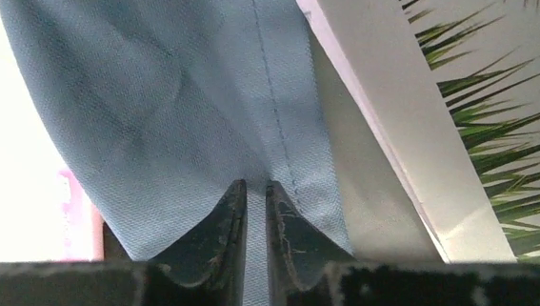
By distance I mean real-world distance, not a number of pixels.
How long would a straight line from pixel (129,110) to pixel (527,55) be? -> 13.0 cm
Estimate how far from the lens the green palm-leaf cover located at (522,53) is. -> 10.8 cm
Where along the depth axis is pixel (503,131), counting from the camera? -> 11.8 cm
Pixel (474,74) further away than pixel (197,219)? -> no
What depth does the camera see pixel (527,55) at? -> 10.9 cm
